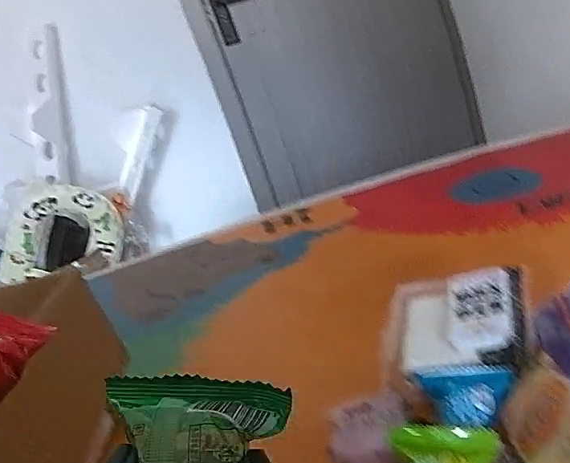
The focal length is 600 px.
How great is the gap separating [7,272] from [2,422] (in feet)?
5.355

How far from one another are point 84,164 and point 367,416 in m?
1.872

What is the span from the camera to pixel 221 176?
2.051m

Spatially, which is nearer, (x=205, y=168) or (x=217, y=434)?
(x=217, y=434)

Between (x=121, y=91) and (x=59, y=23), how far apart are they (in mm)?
321

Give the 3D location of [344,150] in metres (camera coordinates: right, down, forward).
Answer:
(0.210, -0.281, 2.069)

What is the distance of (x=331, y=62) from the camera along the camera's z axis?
6.464ft

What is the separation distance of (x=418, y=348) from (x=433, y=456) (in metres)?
0.069

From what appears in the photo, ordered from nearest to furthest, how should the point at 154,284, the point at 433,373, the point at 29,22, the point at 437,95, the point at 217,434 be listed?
the point at 217,434 → the point at 433,373 → the point at 154,284 → the point at 29,22 → the point at 437,95

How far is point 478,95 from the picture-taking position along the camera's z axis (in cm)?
198.1

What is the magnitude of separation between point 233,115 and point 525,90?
0.945m

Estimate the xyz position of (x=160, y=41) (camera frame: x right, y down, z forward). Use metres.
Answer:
(-0.388, -0.637, 1.892)

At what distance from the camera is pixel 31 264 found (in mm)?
1742

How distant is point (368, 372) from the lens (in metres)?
0.346

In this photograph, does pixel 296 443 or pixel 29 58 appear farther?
pixel 29 58

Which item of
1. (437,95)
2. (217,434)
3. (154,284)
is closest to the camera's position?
(217,434)

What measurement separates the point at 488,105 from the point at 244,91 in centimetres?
82.1

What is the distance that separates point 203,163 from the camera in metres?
2.032

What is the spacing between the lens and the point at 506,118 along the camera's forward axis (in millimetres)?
1827

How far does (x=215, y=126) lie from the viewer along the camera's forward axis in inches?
78.63

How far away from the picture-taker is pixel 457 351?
0.868 feet

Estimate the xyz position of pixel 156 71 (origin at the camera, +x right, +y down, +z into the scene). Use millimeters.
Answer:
(-407, -540, 1920)

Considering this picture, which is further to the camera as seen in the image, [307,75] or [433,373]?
[307,75]
